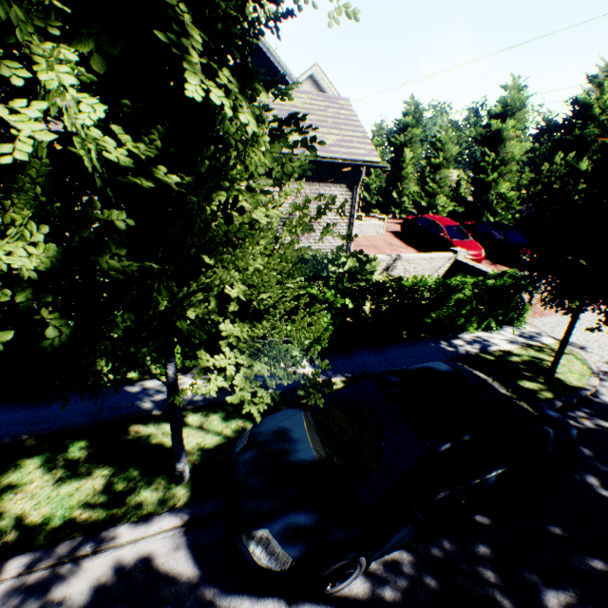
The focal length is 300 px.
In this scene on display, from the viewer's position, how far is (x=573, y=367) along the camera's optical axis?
7.96 metres

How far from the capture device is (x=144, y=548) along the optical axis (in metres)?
3.66

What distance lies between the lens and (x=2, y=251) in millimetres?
1703

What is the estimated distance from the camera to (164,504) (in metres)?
4.04

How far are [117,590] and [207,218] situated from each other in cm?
406

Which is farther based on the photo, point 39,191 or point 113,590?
point 113,590

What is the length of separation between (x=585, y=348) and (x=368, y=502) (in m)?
9.83

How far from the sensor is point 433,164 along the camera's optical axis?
27.4 meters

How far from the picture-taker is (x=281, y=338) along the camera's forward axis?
10.1 feet

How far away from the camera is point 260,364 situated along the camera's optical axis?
3.40 m

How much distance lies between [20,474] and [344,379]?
561 centimetres

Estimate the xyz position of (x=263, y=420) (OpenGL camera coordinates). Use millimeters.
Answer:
(-569, -1640, -4285)

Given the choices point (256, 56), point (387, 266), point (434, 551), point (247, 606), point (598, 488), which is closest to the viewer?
point (247, 606)

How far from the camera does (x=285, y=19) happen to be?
2.59 m

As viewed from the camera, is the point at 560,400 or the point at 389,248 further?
the point at 389,248

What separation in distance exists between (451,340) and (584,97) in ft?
59.6

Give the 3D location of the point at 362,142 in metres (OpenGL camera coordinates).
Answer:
(2.02, 5.56, -10.50)

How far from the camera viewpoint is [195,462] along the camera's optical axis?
4668mm

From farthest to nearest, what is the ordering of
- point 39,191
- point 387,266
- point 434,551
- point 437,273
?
point 437,273, point 387,266, point 434,551, point 39,191

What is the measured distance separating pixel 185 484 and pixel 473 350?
7789mm

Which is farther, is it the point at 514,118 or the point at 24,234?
the point at 514,118

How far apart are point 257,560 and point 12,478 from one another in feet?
12.5

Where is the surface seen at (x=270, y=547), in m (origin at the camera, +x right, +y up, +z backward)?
(-0.34, -2.45, -3.06)
